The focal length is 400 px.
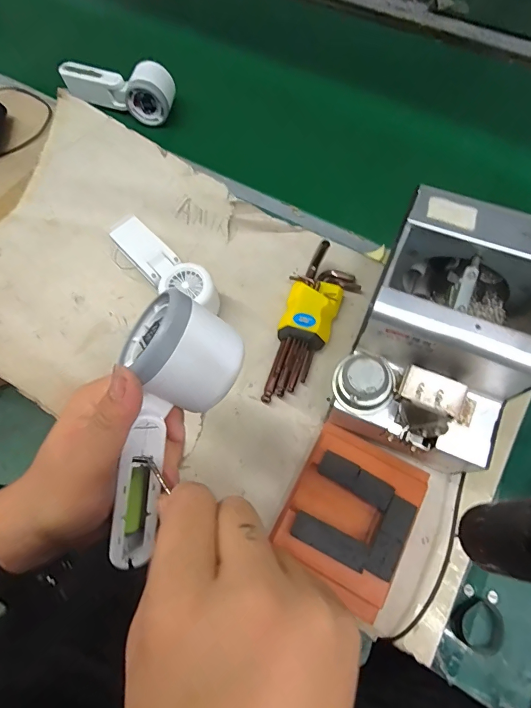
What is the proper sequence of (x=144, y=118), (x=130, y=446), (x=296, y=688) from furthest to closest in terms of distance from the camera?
(x=144, y=118) → (x=130, y=446) → (x=296, y=688)

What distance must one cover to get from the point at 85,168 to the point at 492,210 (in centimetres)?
46.9

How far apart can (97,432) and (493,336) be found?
0.251 m

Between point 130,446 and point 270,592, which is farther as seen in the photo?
point 130,446

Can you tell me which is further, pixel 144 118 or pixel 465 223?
pixel 144 118

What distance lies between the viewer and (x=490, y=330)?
0.864 feet

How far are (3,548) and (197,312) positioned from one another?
17.9 centimetres

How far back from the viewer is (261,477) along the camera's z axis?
0.377m

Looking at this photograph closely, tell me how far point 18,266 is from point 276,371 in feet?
1.149

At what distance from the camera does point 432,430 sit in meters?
0.301

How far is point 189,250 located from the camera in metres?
0.489

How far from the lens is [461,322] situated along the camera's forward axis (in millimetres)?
267

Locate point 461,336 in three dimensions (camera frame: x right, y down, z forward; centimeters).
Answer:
(13.2, -1.2, 26.7)

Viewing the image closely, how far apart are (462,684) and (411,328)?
28.4 cm

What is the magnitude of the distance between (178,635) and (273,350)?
1.038 feet

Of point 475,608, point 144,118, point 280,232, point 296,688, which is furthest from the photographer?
point 144,118

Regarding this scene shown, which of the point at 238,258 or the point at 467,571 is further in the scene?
the point at 238,258

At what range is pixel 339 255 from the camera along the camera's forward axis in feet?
1.469

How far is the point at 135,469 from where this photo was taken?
22.8 cm

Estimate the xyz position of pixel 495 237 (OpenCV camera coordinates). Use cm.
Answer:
(16.8, -8.6, 29.0)

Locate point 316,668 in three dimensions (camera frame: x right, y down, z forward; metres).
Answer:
(0.017, 0.106, 0.133)

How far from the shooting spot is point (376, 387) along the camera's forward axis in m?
0.295

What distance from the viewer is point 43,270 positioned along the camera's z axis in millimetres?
487
